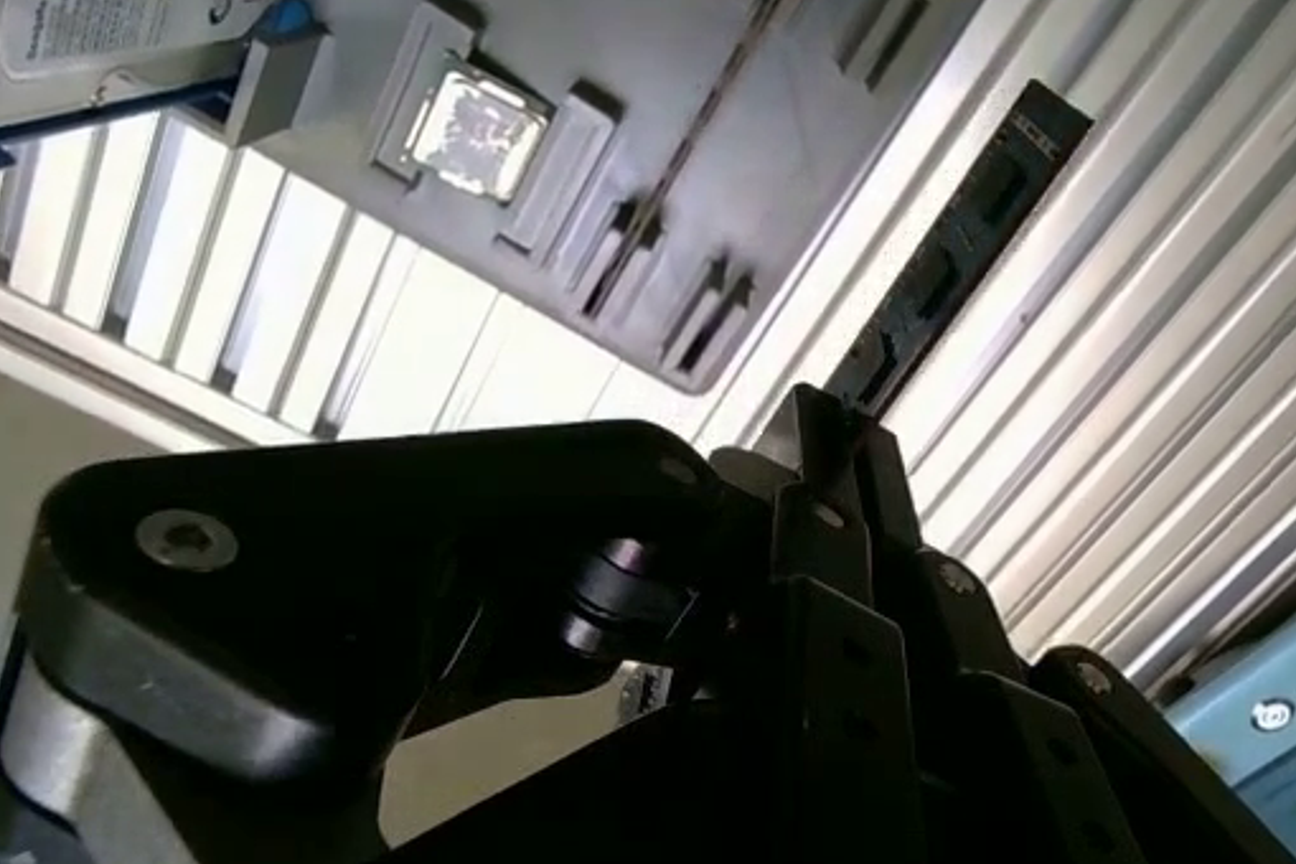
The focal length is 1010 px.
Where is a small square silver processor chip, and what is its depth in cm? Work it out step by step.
Location: (473, 133)
Opposite edges: (450, 183), (502, 84)
Size in pixels = √((502 − 450)² + (183 − 84)²) = 112 px
Real size ≈ 3.5 cm
Distance = focal length × real size ÷ size in pixels = 1010 × 3.5 ÷ 112 = 31.6 cm
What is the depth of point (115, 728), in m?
0.068
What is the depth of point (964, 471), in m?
0.386
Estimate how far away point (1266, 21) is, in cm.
30.4
